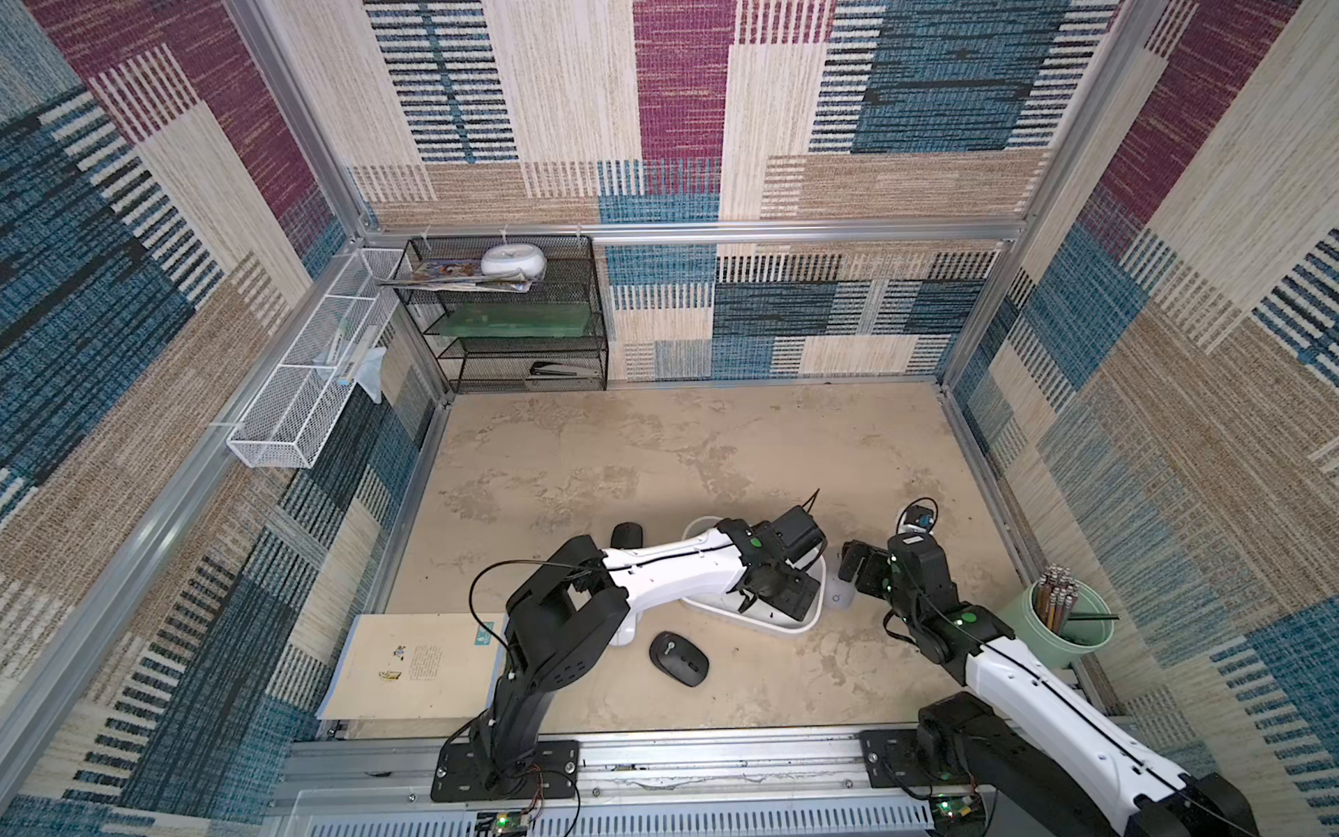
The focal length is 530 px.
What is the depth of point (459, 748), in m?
0.76
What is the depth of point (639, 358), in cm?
121.8
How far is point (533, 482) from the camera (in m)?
1.06
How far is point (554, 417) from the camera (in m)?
1.18
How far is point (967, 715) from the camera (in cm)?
65.9
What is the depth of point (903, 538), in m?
0.69
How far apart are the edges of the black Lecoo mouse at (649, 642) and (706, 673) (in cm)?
10.2
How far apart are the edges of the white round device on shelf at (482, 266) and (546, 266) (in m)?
0.11
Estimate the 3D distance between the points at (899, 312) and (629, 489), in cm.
68.9
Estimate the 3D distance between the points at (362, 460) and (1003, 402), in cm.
124.1
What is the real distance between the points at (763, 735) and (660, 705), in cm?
16.0
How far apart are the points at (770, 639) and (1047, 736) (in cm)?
41.4
